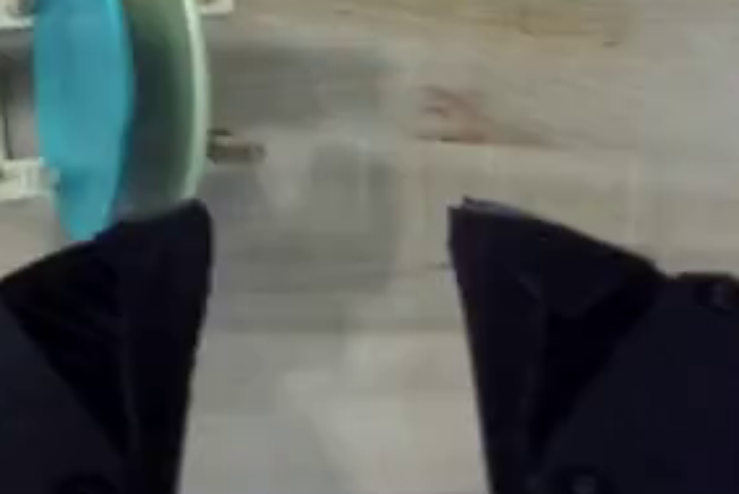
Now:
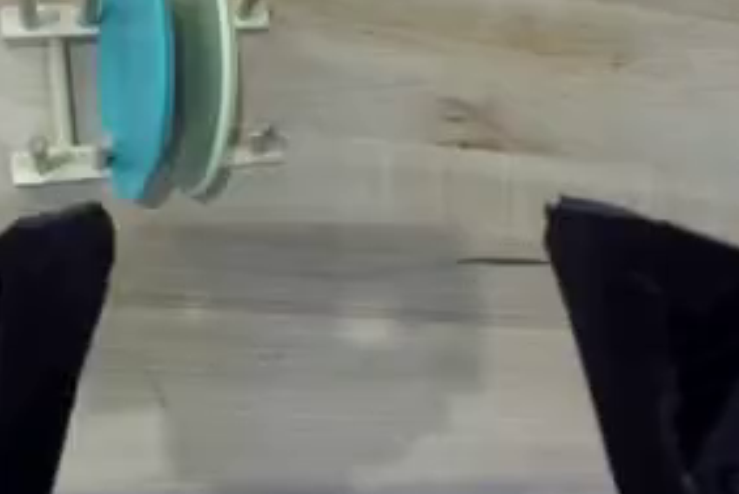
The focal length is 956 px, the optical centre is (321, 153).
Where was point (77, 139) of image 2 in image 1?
[10, 151]
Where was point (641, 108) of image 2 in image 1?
[632, 92]
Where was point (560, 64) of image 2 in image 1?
[550, 45]
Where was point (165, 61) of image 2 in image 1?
[126, 111]
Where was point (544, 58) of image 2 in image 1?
[534, 39]
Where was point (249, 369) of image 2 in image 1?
[211, 396]
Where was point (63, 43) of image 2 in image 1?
out of view
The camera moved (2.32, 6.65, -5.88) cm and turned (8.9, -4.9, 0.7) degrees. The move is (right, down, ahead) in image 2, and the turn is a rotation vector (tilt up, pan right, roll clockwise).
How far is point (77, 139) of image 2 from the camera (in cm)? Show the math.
Match in image 1: (10, 151)
Lens distortion: small
Corrected for the turn = (10, 151) rotated by (-8.9, 4.9, -0.7) degrees = (96, 302)
Parallax in y = 302 - 139 = 163 px
Pixels from centre = 302 - 153 = 149 px
Depth = (focal length * move down - pixels from centre * move ahead) / parallax = (956 * 6.65 - 149 * (-5.88)) / 163 = (6357.4 - (-876.12)) / 163 = 7233.52 / 163 = 44.4 cm
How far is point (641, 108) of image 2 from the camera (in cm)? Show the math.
Match in image 1: (632, 92)
Lens distortion: small
Corrected for the turn = (632, 92) rotated by (-8.9, 4.9, -0.7) degrees = (726, 237)
Parallax in y = 237 - 108 = 129 px
Pixels from centre = 237 - 153 = 84 px
Depth = (focal length * move down - pixels from centre * move ahead) / parallax = (956 * 6.65 - 84 * (-5.88)) / 129 = (6357.4 - (-493.92)) / 129 = 6851.32 / 129 = 53.1 cm
